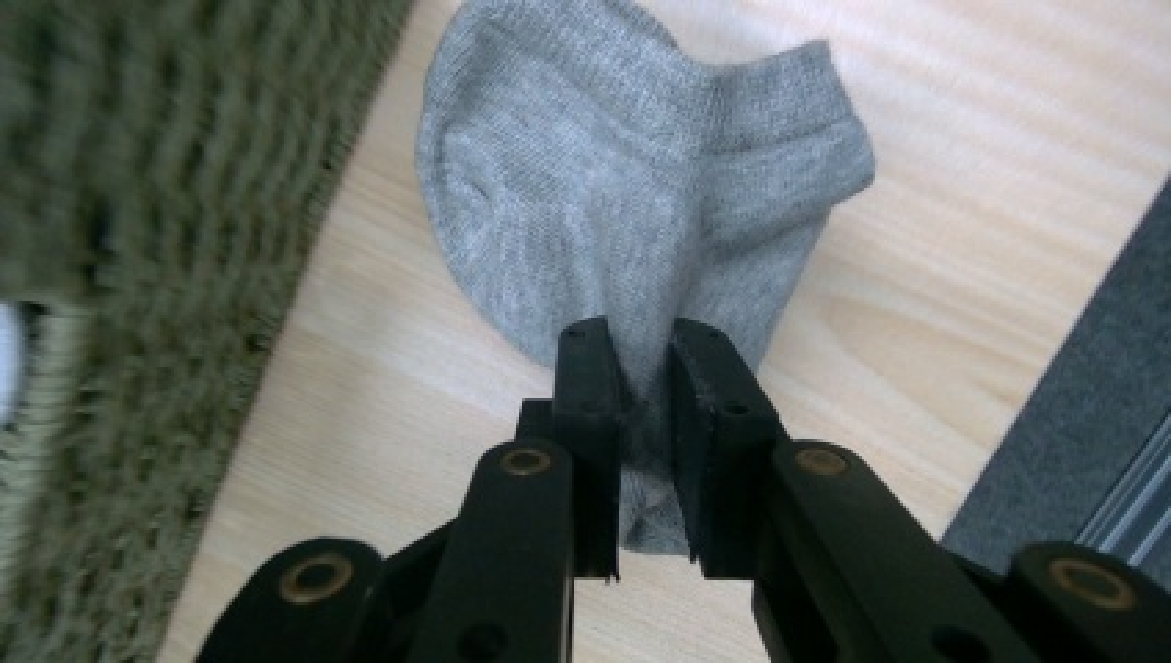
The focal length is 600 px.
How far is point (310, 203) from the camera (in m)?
0.150
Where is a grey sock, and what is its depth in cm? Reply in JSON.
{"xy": [678, 227], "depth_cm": 9.4}
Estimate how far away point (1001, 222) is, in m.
0.147
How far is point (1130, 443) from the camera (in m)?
0.812
